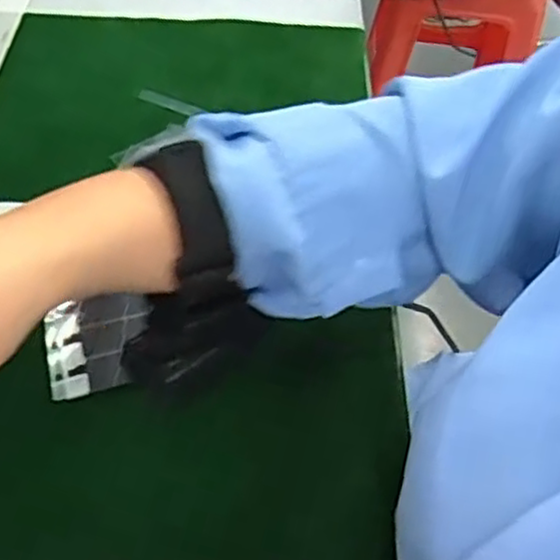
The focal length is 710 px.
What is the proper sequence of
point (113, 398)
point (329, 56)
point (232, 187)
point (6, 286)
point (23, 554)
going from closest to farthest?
point (6, 286)
point (232, 187)
point (23, 554)
point (113, 398)
point (329, 56)

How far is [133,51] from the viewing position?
1.878ft

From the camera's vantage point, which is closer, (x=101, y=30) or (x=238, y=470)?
(x=238, y=470)

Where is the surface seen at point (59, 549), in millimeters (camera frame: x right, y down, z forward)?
(-106, 128, 346)

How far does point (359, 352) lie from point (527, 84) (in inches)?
7.33

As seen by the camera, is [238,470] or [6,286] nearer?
[6,286]

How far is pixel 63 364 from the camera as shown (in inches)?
15.82

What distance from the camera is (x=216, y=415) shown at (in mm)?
385

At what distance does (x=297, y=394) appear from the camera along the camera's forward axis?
401mm

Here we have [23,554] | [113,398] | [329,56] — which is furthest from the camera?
[329,56]

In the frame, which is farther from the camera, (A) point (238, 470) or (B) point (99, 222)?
(A) point (238, 470)

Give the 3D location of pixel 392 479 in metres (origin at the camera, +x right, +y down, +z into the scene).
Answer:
(0.059, 0.104, 0.380)

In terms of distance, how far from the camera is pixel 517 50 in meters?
1.33

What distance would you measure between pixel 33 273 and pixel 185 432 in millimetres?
158

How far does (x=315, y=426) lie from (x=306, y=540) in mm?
59

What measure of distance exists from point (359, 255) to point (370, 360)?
122 mm

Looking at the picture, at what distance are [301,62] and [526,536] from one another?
44.0 centimetres

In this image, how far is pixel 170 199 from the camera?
0.894ft

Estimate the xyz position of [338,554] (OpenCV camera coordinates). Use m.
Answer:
(0.028, 0.133, 0.356)

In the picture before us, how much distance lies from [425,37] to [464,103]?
4.735 ft

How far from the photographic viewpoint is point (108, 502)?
358 mm

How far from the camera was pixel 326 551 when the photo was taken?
357 millimetres

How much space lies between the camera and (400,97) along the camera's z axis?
0.34m
